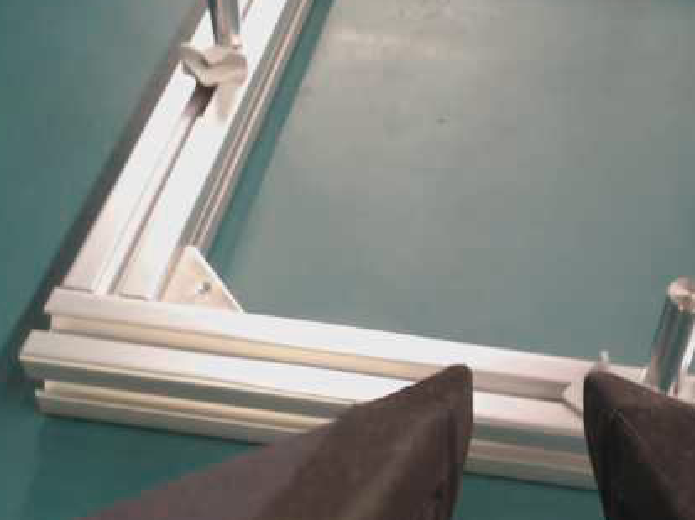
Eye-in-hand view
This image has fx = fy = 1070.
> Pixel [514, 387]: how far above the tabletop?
About 0.021 metres
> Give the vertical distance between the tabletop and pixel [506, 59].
About 0.000 metres
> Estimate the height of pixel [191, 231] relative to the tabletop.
About 0.018 metres
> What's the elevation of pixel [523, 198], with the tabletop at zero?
About 0.000 metres
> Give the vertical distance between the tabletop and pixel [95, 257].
About 0.026 metres
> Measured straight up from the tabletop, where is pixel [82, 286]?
About 0.026 metres
